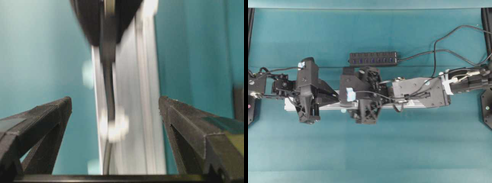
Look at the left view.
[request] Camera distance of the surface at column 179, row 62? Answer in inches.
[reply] It's 10.8 inches away.
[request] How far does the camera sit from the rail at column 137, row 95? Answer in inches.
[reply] About 9.5 inches.
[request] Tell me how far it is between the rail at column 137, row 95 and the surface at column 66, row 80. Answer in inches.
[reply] It's about 2.9 inches.
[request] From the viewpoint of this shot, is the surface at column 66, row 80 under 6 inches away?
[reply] No
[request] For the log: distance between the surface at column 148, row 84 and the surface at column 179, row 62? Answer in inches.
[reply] approx 2.2 inches
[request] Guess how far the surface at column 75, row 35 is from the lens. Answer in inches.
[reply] Looks like 10.2 inches.
